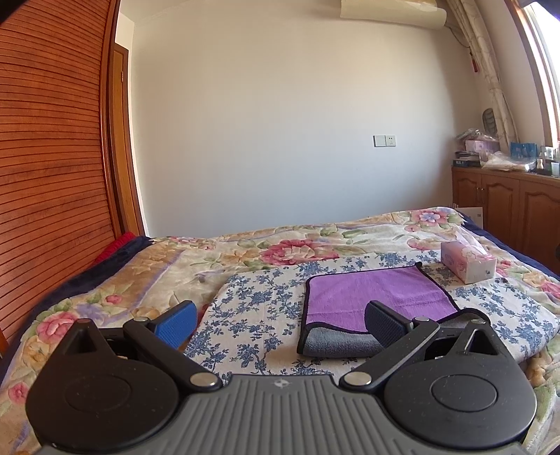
Depth-wise, pixel 479,119 or the pink tissue box located at 467,261: which comes first? pink tissue box located at 467,261
What depth does the camera see the purple towel located at 375,292 at? Use cm. Leave out the unit. 48.9
What is the distance between the camera and the blue-flowered cloth located at 259,305? Use cm. Leave out the unit. 51.4
Is pixel 427,371 farther from the camera than pixel 339,193? No
Give me the direct distance from the blue-flowered cloth located at 259,305 to the pink tissue box located at 467,261. Use cm. Leave out the unit. 44.6
